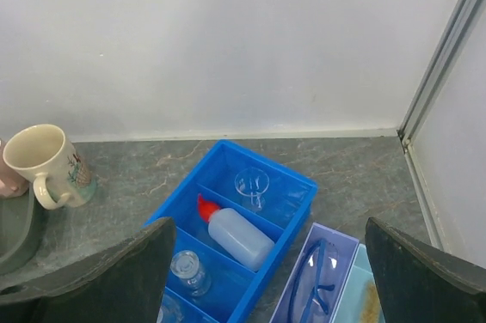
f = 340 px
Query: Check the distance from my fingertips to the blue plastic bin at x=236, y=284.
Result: 42.1 centimeters
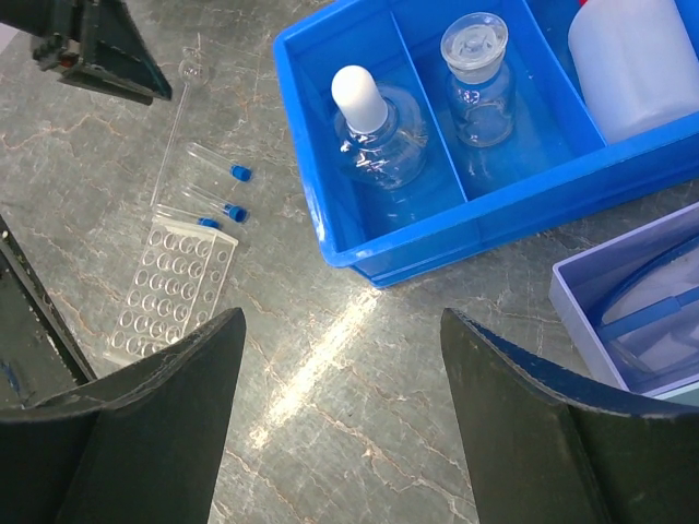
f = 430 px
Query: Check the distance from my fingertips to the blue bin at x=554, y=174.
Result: 14.9 centimeters
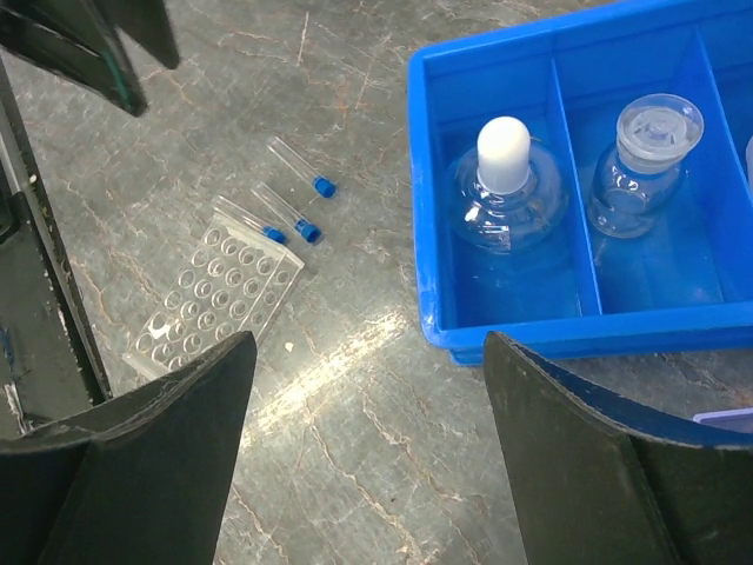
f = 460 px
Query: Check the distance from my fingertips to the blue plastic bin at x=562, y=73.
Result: 25.9 centimeters
